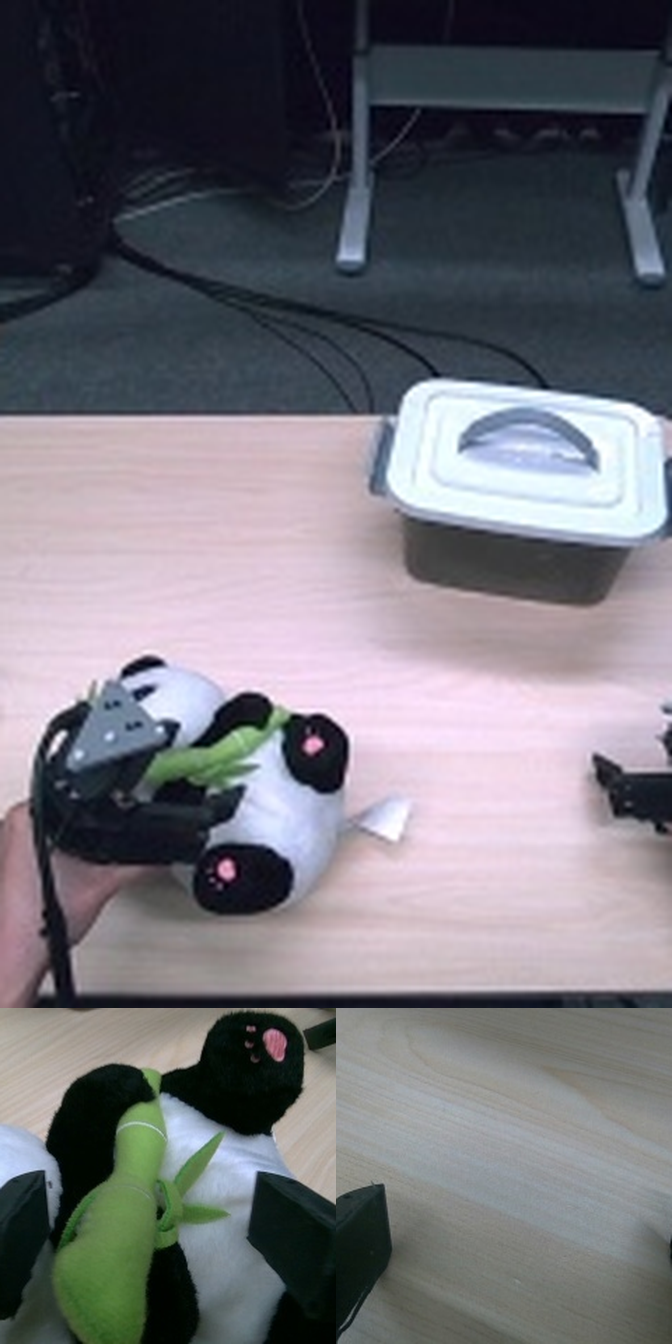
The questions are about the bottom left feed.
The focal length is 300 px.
Question: Between the point at <164, 1028> and the point at <74, 1183>, what's closest to the camera? Use a full sentence.
Answer: For the point at <164, 1028> versus the point at <74, 1183>, closer to the camera is the point at <74, 1183>.

Question: Guess how far the point at <211, 1255> is from the lens. Use a full sentence.
Answer: The point at <211, 1255> lies at roughly 12.9 cm from the camera.

Question: In terms of distance from the camera, does the point at <267, 1232> exceed the point at <102, 1130>?
Answer: No

Question: Report the depth value at the point at <35, 1109>. Use a full sentence.
Answer: The distance from the camera to the point at <35, 1109> is 24.9 cm.

Question: Could you estimate how far the point at <315, 1302> is from the camera? Use a full sentence.
Answer: The point at <315, 1302> has a depth from the camera of 7.3 cm.

Question: Find the distance between the point at <164, 1028> and the point at <211, 1255>. Use a full sentence.
Answer: Measured point to point, the point at <164, 1028> and the point at <211, 1255> are 28.5 cm apart.

